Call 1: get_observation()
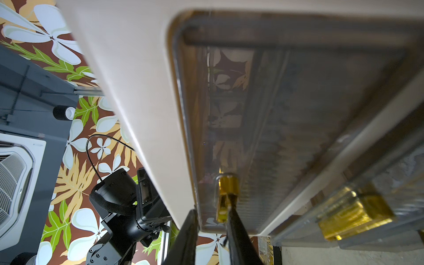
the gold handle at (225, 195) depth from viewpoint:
9 cm
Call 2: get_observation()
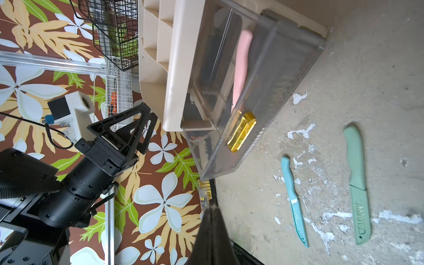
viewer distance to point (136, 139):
22 cm
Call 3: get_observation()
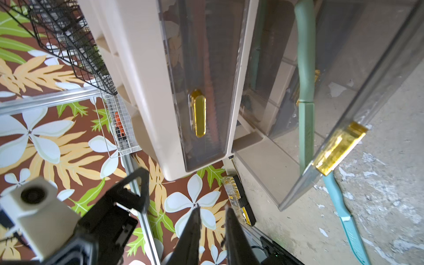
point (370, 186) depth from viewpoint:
21 cm
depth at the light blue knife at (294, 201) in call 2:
32 cm
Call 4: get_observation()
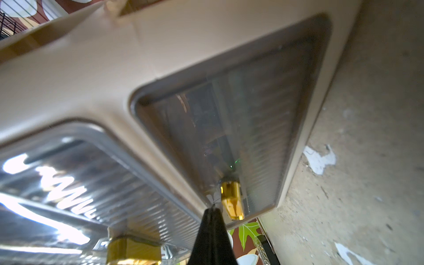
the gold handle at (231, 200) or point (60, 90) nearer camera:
point (60, 90)
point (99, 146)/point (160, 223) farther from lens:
point (160, 223)
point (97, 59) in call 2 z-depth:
65 cm
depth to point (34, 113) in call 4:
4 cm
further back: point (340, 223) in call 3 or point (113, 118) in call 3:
point (113, 118) in call 3
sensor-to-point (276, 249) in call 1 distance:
46 cm
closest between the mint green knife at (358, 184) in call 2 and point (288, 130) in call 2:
the mint green knife at (358, 184) in call 2
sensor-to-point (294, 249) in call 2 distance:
33 cm
